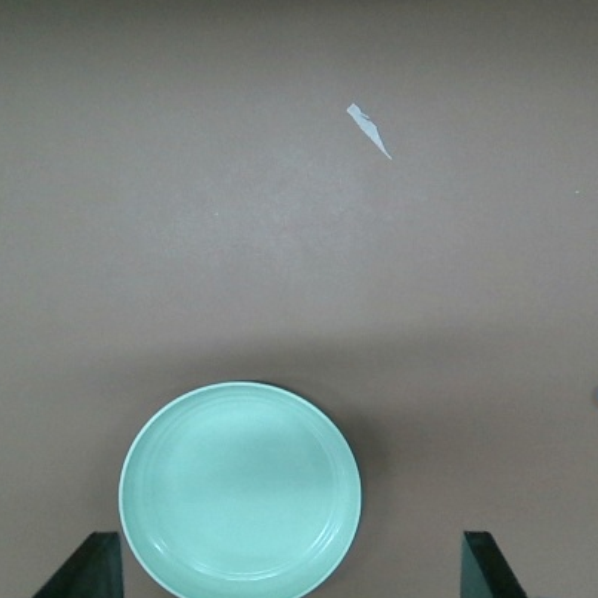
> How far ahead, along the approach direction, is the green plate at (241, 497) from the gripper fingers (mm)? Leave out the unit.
320
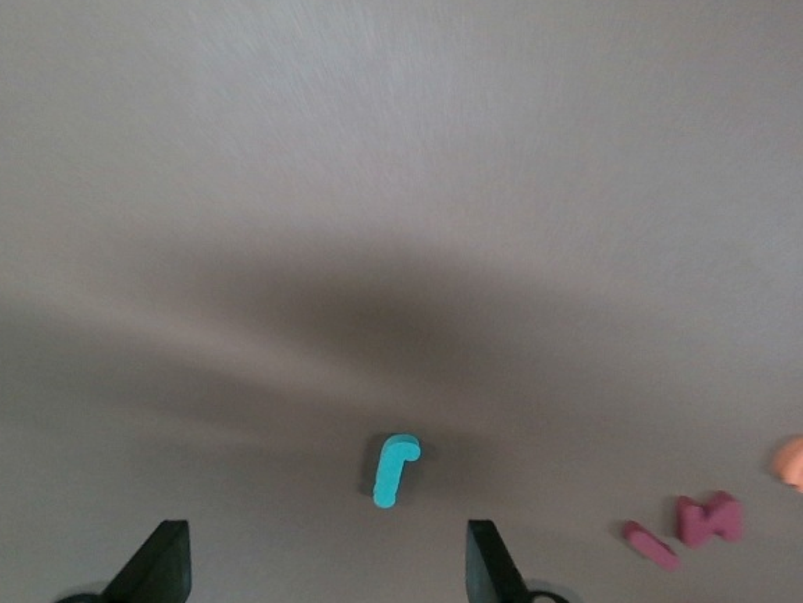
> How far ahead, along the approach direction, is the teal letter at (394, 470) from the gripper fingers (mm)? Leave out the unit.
63
